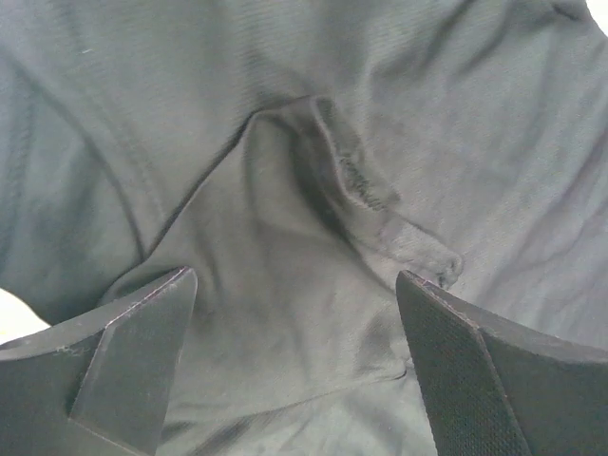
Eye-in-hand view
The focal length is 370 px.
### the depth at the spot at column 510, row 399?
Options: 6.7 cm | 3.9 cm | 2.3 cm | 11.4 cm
6.7 cm

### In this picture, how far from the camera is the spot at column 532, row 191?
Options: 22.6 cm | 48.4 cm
22.6 cm

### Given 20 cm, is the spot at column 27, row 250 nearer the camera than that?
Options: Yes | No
Yes

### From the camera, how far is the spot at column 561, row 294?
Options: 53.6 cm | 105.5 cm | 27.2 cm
27.2 cm

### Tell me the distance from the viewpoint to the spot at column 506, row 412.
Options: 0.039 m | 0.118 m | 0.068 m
0.068 m

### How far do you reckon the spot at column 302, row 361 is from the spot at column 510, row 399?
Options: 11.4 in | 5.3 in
5.3 in

